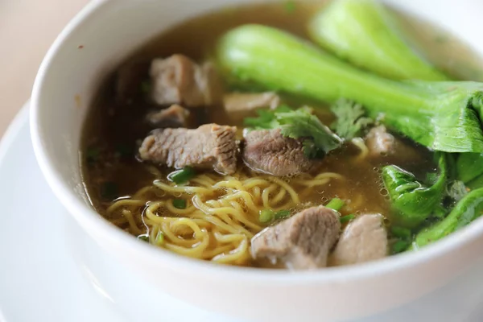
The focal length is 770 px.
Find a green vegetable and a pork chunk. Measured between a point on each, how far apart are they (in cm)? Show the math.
Green vegetable: pixel (298, 129), depth ~ 26.7 cm
Pork chunk: pixel (193, 147), depth ~ 27.0 cm
Offset across the image ~ 3.7 cm
Depth offset = 27.0 - 26.7 = 0.3 cm
Total distance = sqrt(offset across the image**2 + depth offset**2) = sqrt(3.7**2 + 0.3**2) = 3.7 cm
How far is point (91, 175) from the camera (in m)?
0.265
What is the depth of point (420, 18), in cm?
31.6
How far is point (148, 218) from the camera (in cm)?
25.3
